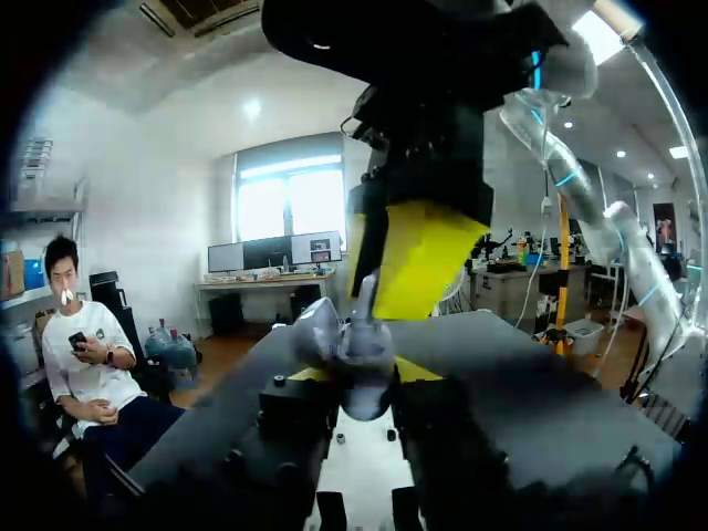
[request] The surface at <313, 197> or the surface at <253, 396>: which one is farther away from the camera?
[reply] the surface at <313, 197>
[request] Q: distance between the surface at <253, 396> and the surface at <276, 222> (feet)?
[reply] roughly 9.6 feet
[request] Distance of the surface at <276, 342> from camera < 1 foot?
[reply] no
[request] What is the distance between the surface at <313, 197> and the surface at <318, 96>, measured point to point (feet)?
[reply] roughly 4.3 feet
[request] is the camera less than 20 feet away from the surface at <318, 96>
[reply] yes
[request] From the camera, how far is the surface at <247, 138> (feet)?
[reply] roughly 7.9 feet
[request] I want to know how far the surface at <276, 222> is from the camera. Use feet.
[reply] roughly 9.6 feet
